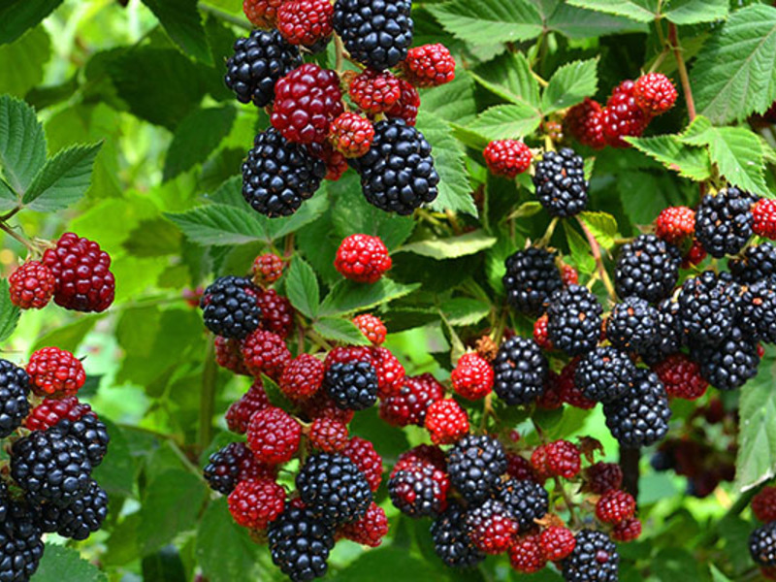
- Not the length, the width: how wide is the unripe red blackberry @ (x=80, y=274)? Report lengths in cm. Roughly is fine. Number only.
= 2
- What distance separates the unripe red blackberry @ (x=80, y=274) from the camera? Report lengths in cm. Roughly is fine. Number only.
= 45
